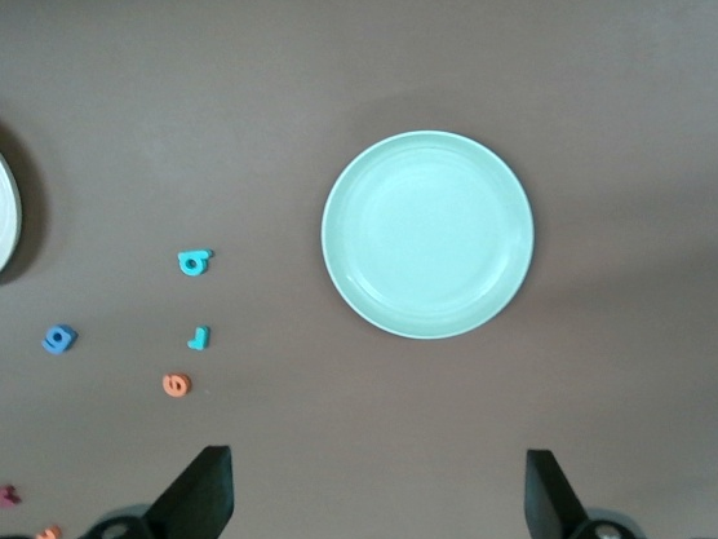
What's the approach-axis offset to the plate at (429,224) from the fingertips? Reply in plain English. Close to 13.2 inches.
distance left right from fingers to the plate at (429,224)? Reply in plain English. I'd say 1.0 inches to the right.
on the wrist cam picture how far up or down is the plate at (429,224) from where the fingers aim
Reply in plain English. 2.9 inches up in the tool frame.
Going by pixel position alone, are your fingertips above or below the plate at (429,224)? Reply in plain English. In the picture, the fingertips are below the plate at (429,224).
